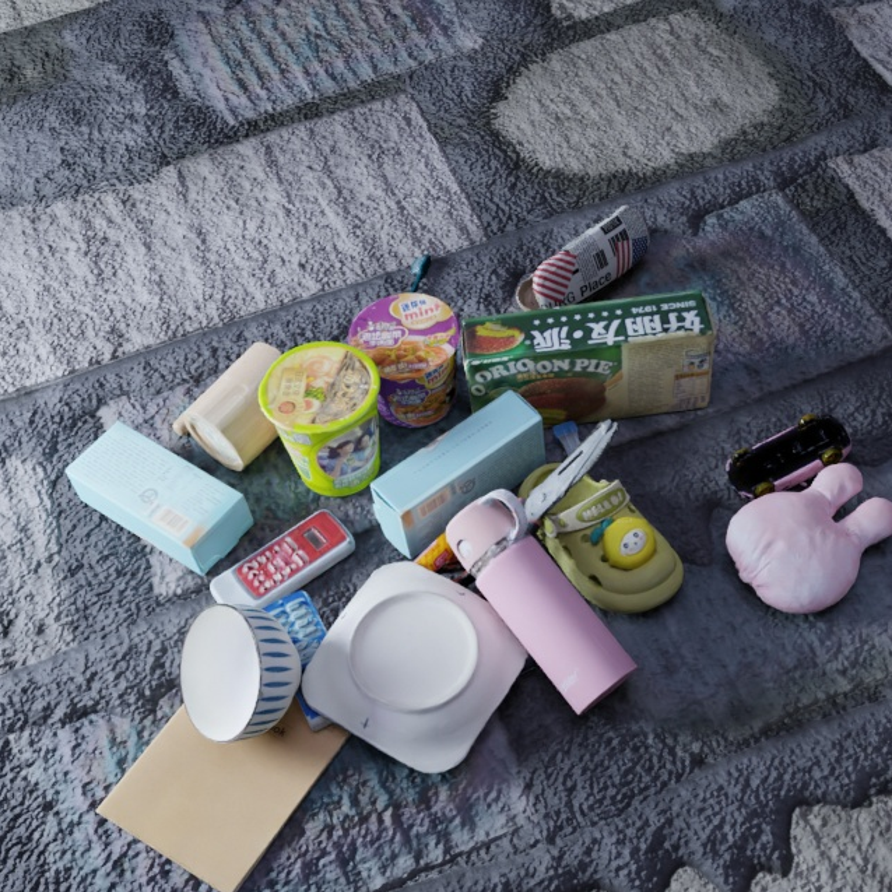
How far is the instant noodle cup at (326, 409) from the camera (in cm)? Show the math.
Edges: (326, 341), (326, 496)
Real size ≈ 14.8 cm
Size in pixels = 496 - 341 = 155 px
Focal length ≈ 1280 px
Depth = focal length · real size / size in pixels = 1280 · 14.8 / 155 = 122.2 cm
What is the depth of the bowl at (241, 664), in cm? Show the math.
Edges: (231, 605), (231, 742)
Real size ≈ 11.6 cm
Size in pixels = 742 - 605 = 137 px
Depth = focal length · real size / size in pixels = 1280 · 11.6 / 137 = 108.4 cm
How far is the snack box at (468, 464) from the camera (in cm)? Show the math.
Edges: (381, 530), (540, 415)
Real size ≈ 18.5 cm
Size in pixels = √((540 - 381)² + (530 - 415)²) = 196 px
Depth = focal length · real size / size in pixels = 1280 · 18.5 / 196 = 120.8 cm
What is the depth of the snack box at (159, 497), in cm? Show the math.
Edges: (84, 450), (236, 545)
Real size ≈ 17.2 cm
Size in pixels = √((236 - 84)² + (545 - 450)²) = 179 px
Depth = focal length · real size / size in pixels = 1280 · 17.2 / 179 = 123.0 cm
